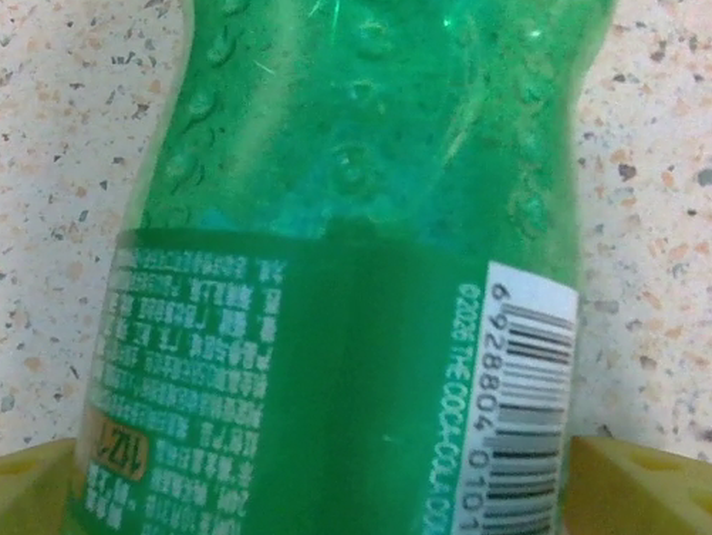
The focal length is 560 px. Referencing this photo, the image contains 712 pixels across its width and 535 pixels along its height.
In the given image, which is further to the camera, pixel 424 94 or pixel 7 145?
pixel 7 145

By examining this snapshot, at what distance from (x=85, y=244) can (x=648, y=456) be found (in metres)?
0.110

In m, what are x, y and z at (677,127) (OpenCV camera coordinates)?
(0.061, -0.027, 0.108)

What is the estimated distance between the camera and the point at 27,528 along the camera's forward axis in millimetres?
70

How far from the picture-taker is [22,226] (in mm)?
117

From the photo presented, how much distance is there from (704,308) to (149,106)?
0.117 m

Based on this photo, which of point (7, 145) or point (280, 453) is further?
point (7, 145)

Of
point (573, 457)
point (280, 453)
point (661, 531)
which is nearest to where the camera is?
point (280, 453)

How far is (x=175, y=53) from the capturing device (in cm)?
11.9

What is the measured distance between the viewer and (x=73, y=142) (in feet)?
0.389

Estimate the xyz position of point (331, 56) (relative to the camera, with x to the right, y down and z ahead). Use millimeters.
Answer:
(-3, -23, 60)

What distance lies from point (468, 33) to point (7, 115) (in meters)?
0.109

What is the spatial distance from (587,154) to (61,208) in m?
0.109

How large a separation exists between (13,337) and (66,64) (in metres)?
0.062

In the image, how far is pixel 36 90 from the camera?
12.1 cm

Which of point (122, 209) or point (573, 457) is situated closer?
point (573, 457)

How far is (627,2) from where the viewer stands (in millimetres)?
112

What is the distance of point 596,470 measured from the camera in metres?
0.086

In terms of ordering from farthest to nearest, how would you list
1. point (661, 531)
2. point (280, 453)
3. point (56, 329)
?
point (56, 329), point (661, 531), point (280, 453)

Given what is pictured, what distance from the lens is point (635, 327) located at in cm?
10.4

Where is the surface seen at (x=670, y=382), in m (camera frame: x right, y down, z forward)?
(0.056, 0.020, 0.102)

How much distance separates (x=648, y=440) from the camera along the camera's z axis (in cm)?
10.1

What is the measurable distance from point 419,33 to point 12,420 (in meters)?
0.110
